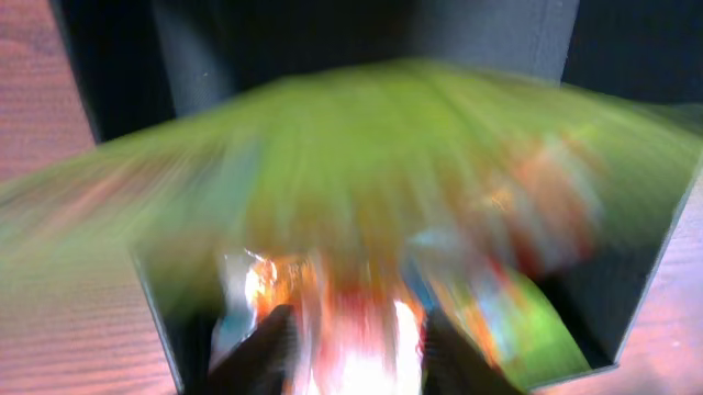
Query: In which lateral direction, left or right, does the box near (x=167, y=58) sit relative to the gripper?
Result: Left
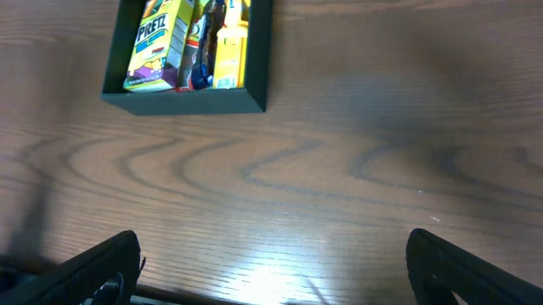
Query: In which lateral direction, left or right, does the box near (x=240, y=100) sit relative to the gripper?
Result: Left
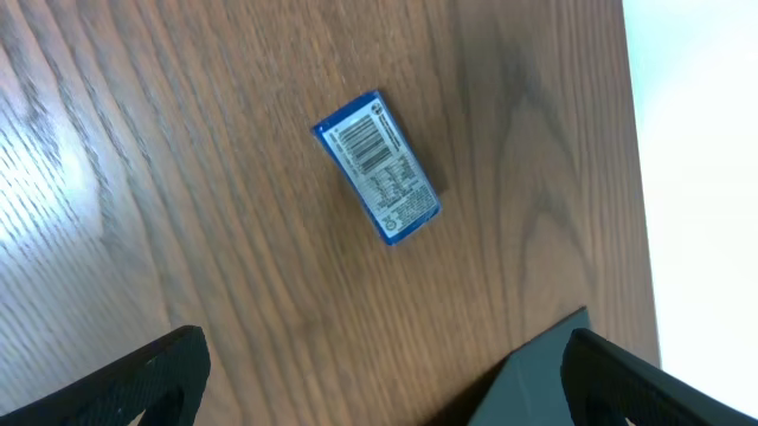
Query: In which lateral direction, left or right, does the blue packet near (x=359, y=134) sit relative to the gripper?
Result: Left
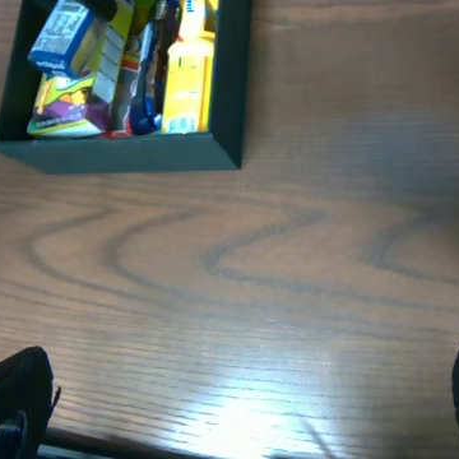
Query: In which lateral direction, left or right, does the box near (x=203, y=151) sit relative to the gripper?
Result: Left
